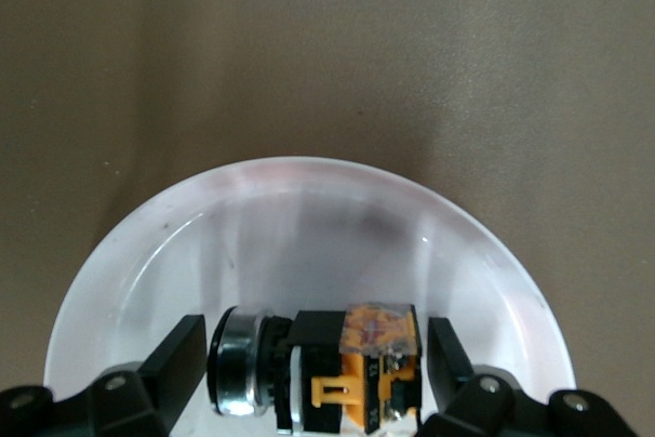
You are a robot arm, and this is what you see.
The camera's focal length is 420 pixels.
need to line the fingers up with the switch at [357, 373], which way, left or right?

I'd say right.

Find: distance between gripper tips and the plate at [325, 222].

46 mm in a straight line.

